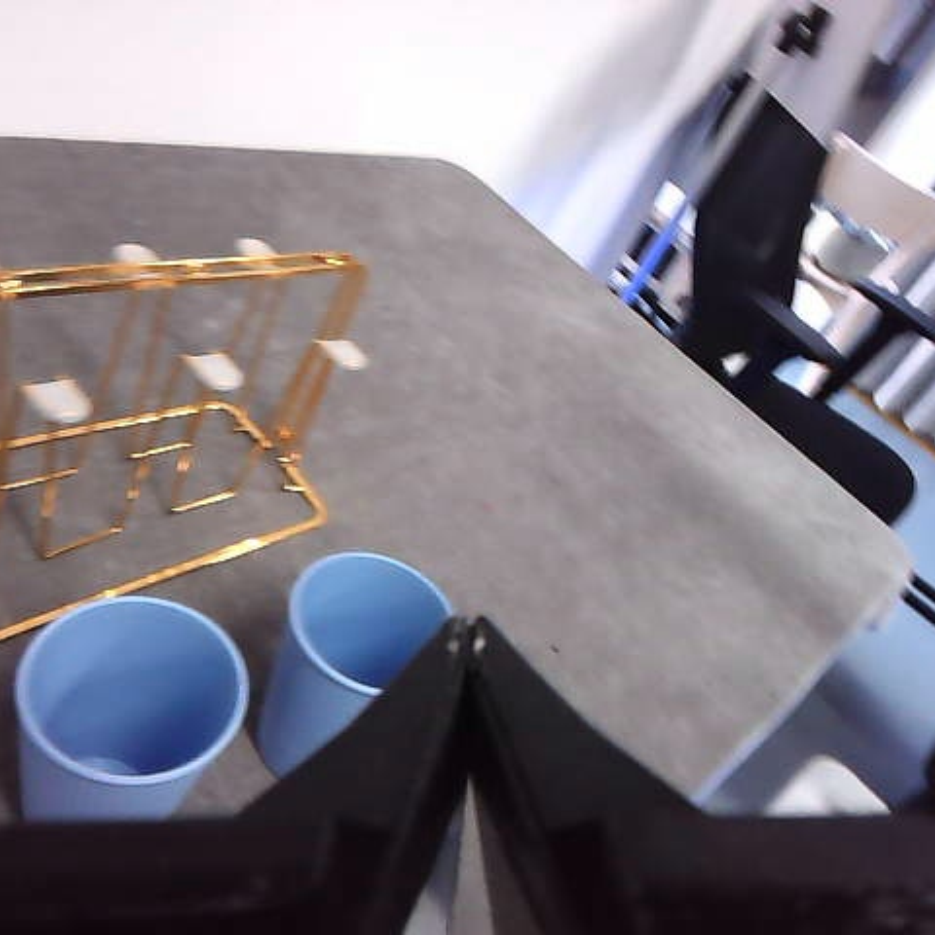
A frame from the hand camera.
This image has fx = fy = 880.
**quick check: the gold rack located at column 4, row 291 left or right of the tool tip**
left

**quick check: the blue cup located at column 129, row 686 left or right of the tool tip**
left

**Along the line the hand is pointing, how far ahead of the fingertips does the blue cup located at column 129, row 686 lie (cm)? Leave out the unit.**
21.9

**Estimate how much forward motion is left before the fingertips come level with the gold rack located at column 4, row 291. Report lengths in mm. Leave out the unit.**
266

